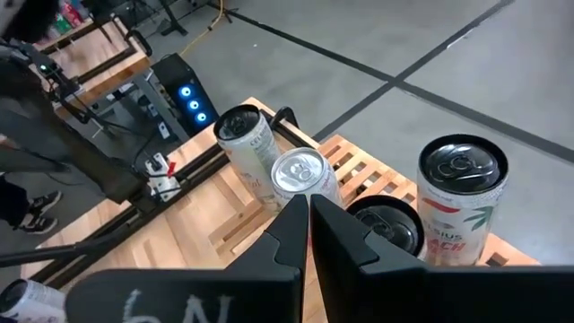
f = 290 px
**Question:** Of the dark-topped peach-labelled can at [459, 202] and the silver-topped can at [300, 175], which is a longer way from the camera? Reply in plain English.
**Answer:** The silver-topped can is further.

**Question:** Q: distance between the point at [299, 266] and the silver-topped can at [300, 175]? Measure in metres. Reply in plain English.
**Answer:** Close to 0.222 m.

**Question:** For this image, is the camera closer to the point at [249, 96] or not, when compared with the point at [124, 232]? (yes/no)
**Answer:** No.

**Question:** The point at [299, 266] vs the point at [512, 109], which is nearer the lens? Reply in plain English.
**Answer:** The point at [299, 266], it seems.

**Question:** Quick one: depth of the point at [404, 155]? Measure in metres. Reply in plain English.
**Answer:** It's 1.601 m away.

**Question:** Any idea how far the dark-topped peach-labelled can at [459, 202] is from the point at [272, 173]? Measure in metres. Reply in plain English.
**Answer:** Close to 0.164 m.

